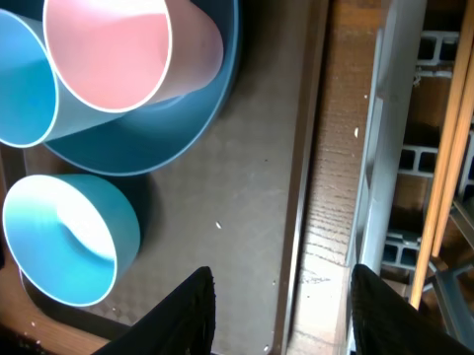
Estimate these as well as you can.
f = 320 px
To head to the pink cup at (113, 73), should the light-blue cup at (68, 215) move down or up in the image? Up.
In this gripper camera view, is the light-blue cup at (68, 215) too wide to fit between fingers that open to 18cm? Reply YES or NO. NO.
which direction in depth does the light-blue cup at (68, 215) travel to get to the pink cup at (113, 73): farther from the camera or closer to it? Closer.
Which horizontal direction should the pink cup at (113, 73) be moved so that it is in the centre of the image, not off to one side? Right.
